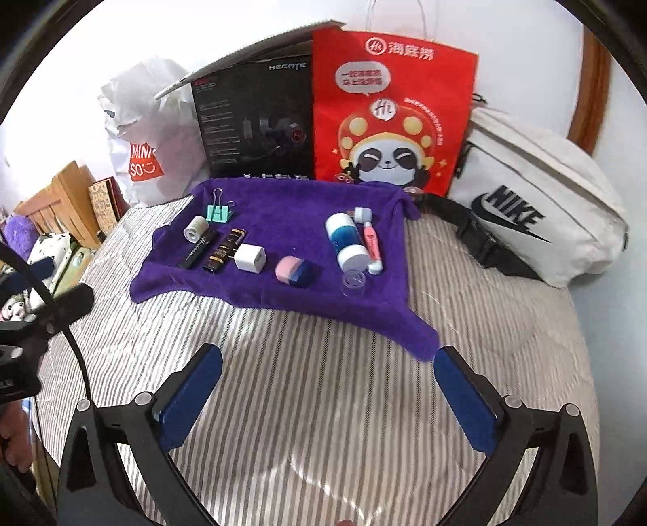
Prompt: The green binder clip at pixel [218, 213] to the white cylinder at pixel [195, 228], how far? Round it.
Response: Roughly 5 cm in a straight line.

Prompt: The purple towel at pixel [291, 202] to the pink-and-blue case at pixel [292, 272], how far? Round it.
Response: Roughly 15 cm in a straight line.

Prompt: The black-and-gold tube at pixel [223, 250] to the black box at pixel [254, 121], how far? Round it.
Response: Roughly 22 cm in a straight line.

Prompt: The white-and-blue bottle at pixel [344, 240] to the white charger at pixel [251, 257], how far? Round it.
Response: Roughly 11 cm in a straight line.

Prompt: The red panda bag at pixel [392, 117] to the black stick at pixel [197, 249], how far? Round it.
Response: Roughly 33 cm in a straight line.

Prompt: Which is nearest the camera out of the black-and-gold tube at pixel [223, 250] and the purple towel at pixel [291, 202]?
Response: The black-and-gold tube is closer.

